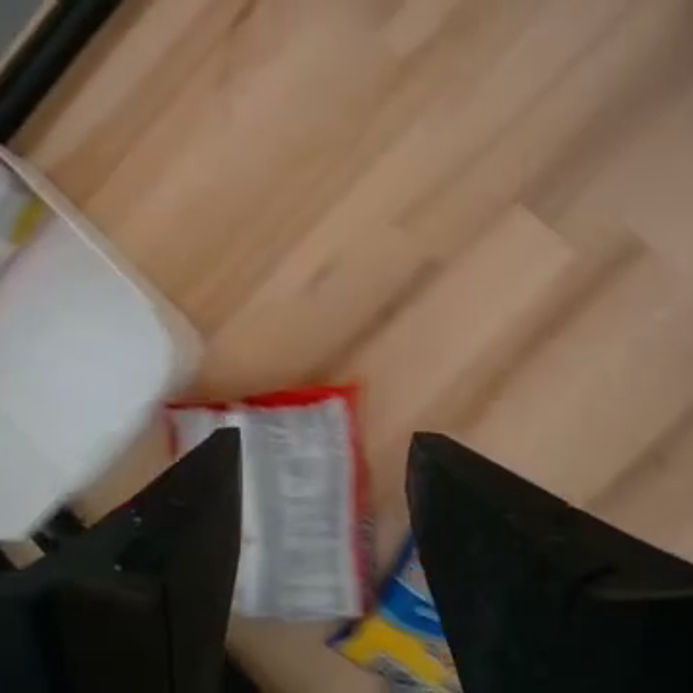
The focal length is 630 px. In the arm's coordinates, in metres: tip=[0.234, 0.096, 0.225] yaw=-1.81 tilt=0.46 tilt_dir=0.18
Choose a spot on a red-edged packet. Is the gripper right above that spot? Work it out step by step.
Red-edged packet: at (307, 522)
Spot straight below the gripper: (382, 417)
Gap right in the picture ≈ -0.038 m
Gap up in the picture ≈ -0.052 m
Picture right, in the arm's axes = (cos(yaw), sin(yaw)) = (cos(-1.81), sin(-1.81)) = (-0.237, -0.972)
Picture up, in the arm's axes = (-sin(yaw), cos(yaw)) = (0.972, -0.237)
Move = gap right * picture right + gap up * picture up = -0.038 * (-0.237, -0.972) + (-0.052) * (0.972, -0.237) = (-0.042, 0.049) m
Goal = tip + move = (0.234, 0.096) + (-0.042, 0.049) = (0.192, 0.145) m
Length of the move = sqrt((-0.042)^2 + 0.049^2) = 0.065 m
Lined up (within 0.02 m)? 0.065 >= 0.02, so no
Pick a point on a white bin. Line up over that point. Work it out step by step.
White bin: at (16, 403)
Spot straight below the gripper: (382, 417)
Gap right in the picture ≈ -0.215 m
Gap up in the picture ≈ 0.007 m
Picture right, in the arm's axes = (cos(yaw), sin(yaw)) = (cos(-1.81), sin(-1.81)) = (-0.237, -0.972)
Picture up, in the arm's axes = (-sin(yaw), cos(yaw)) = (0.972, -0.237)
Move = gap right * picture right + gap up * picture up = -0.215 * (-0.237, -0.972) + 0.007 * (0.972, -0.237) = (0.058, 0.207) m
Goal = tip + move = (0.234, 0.096) + (0.058, 0.207) = (0.292, 0.303) m
Length of the move = sqrt(0.058^2 + 0.207^2) = 0.215 m
Already lined up (within 0.02 m)? 0.215 >= 0.02, so no
